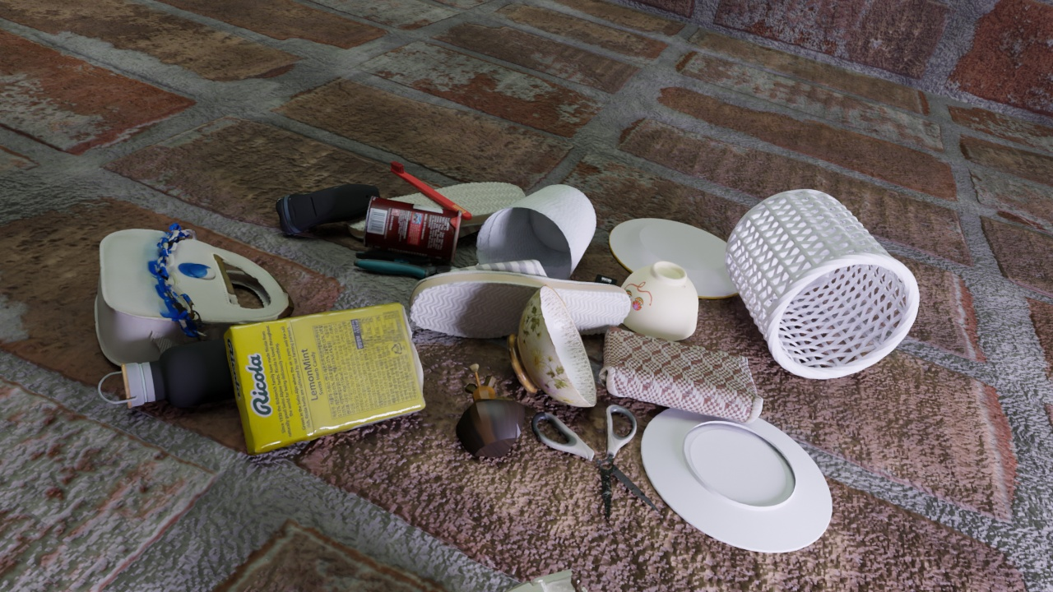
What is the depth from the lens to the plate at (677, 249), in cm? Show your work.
Opposite edges: (608, 242), (736, 290)
Actual size parallel to the image plane ≈ 21.5 cm
Apparent size = √((736 - 608)² + (290 - 242)²) = 137 px
Focal length ≈ 750 px
Distance from the camera = focal length · actual size / apparent size = 750 · 21.5 / 137 = 117.7 cm
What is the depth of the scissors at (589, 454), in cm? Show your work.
Opposite edges: (535, 414), (657, 509)
Actual size parallel to the image plane ≈ 16.3 cm
Apparent size = √((657 - 535)² + (509 - 414)²) = 155 px
Distance from the camera = focal length · actual size / apparent size = 750 · 16.3 / 155 = 78.9 cm
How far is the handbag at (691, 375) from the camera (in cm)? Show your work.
Opposite edges: (602, 367), (763, 402)
Actual size parallel to the image plane ≈ 19.6 cm
Apparent size = √((763 - 602)² + (402 - 367)²) = 165 px
Distance from the camera = focal length · actual size / apparent size = 750 · 19.6 / 165 = 89.1 cm
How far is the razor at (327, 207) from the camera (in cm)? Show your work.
Opposite edges: (279, 219), (379, 193)
Actual size parallel to the image plane ≈ 14.3 cm
Apparent size = √((379 - 279)² + (219 - 193)²) = 103 px
Distance from the camera = focal length · actual size / apparent size = 750 · 14.3 / 103 = 104.1 cm
